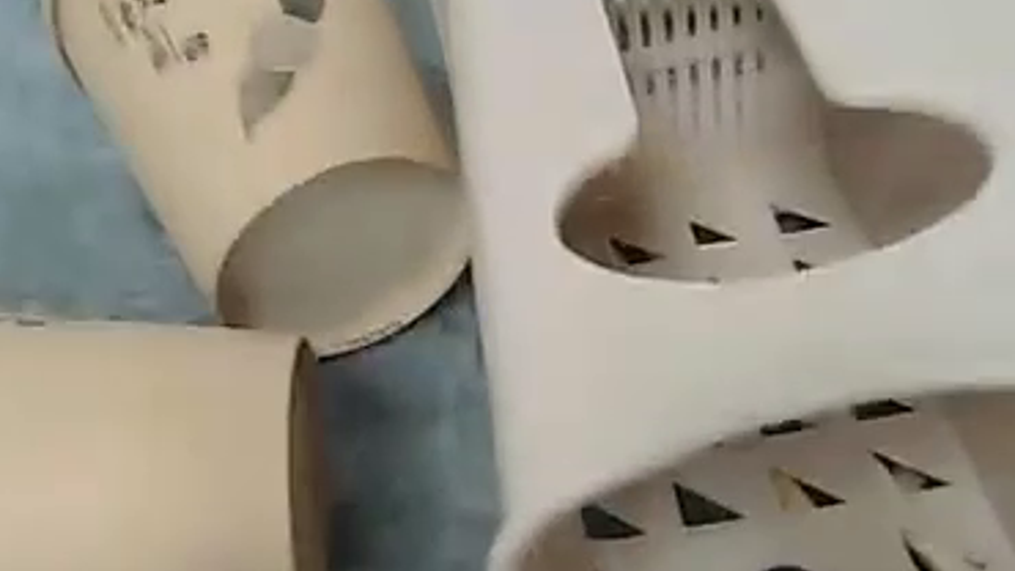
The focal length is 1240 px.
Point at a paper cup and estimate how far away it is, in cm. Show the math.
Pixel: (218, 9)
Endpoints: (134, 171), (393, 15)
Span in pixels = sqrt((393 - 134)**2 + (171 - 15)**2) = 302 px
Physical span ~ 5.6 cm
Depth = focal length * physical span / span in pixels = 1240 * 5.6 / 302 = 23.0 cm
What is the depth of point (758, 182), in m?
0.234
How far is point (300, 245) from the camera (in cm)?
22.3
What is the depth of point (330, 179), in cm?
21.2
